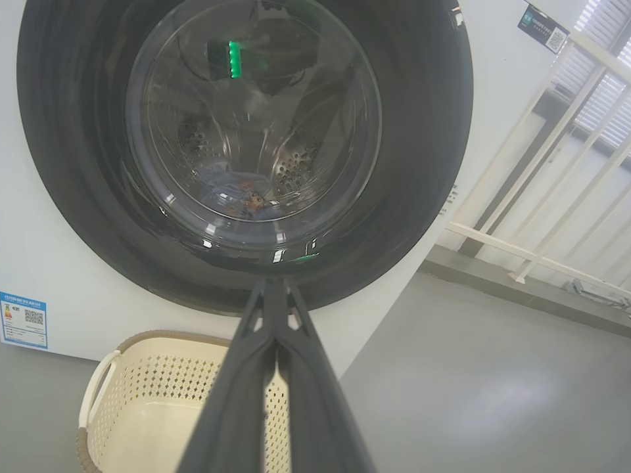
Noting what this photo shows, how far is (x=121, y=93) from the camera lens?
13.34 inches

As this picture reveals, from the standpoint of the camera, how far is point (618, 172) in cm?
158.5

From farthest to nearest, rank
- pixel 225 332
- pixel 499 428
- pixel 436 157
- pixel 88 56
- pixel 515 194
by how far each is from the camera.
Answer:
pixel 515 194 → pixel 499 428 → pixel 225 332 → pixel 436 157 → pixel 88 56

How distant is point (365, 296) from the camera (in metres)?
0.52

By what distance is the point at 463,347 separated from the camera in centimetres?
111.1

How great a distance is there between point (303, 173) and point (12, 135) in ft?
1.13

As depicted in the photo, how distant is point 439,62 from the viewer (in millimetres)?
340

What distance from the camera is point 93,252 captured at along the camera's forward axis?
0.41 meters

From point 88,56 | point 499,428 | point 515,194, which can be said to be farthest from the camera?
point 515,194

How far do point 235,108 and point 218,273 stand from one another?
213mm

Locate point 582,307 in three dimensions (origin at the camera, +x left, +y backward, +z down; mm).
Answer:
(-1458, -1801, 392)

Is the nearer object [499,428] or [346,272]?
[346,272]

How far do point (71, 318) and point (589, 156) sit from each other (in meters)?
2.05

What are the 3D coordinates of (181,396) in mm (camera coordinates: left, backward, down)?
(236, -528, 284)

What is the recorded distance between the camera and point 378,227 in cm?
43.0

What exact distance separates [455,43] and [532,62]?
129 millimetres

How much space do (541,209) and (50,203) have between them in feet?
6.48

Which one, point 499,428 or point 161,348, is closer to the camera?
point 161,348

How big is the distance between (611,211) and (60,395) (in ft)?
7.41

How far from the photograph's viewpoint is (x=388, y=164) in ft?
1.32

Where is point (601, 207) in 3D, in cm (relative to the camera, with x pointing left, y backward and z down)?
(-143.1, -167.2, -14.6)

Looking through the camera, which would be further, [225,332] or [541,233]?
[541,233]

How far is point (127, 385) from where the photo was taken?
1.533 ft
